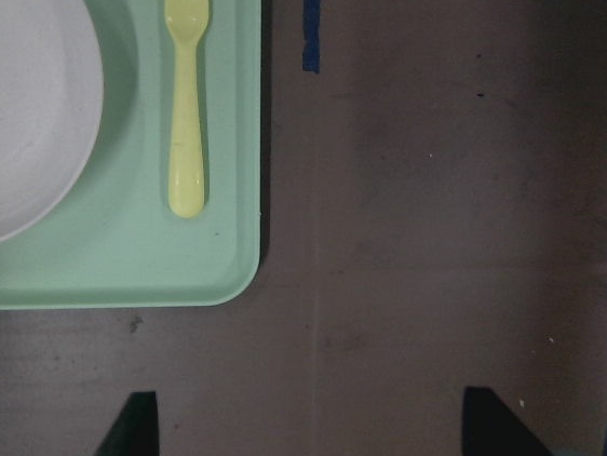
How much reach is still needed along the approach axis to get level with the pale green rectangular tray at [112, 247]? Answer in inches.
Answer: 6.6 in
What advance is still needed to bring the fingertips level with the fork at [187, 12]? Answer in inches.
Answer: 6.0 in
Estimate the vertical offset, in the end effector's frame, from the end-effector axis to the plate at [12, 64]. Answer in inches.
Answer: up: 5.4 in
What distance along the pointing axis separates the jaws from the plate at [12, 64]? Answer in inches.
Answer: 5.9 in
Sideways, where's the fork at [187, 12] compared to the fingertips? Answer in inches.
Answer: left: 2.4 in
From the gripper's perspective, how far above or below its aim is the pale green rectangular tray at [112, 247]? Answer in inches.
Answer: up: 0.9 in
